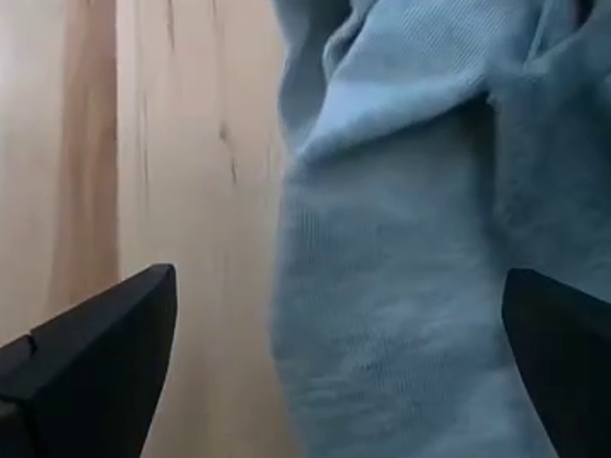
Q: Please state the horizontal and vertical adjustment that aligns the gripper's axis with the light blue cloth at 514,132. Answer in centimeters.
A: 4.4 centimeters right, 2.7 centimeters up
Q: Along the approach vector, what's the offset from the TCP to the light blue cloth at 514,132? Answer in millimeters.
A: 35 millimeters
